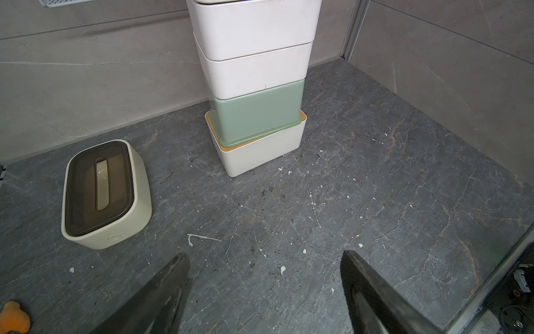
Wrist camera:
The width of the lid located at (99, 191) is 0.12 m.
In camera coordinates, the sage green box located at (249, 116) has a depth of 0.35 m.
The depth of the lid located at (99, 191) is 0.35 m.
